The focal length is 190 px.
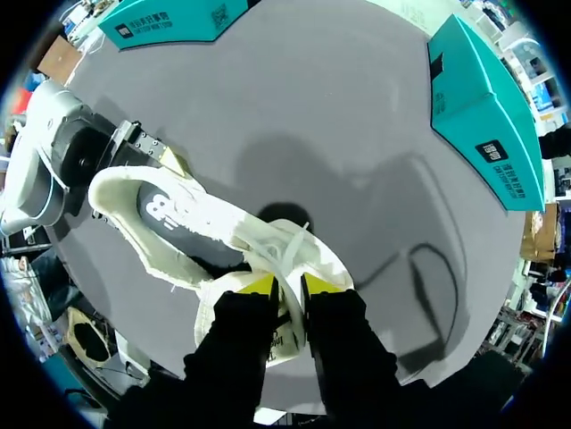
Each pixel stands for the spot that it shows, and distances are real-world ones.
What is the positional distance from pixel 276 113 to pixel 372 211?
17.5 centimetres

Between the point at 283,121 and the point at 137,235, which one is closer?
the point at 137,235

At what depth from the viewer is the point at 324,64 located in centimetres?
22.5

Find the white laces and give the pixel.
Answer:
(291, 256)

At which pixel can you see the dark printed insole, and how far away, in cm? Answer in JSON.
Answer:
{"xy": [158, 211], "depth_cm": 17.5}

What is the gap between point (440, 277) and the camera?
22.4 centimetres

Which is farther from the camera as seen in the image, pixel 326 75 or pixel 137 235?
pixel 326 75

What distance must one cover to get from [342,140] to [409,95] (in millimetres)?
166

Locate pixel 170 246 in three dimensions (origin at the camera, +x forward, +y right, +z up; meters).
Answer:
(0.178, -0.133, -0.045)

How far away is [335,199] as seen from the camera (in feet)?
0.73

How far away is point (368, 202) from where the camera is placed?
223mm

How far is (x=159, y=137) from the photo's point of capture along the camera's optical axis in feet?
0.71

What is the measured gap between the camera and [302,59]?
0.22m

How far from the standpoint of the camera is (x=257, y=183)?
0.22 metres

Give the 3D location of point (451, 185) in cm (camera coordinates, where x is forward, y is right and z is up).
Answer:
(22.7, 27.0, 3.4)

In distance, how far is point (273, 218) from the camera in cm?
22.0

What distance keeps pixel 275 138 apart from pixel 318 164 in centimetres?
6.2

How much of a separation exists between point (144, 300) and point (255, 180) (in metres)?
0.27
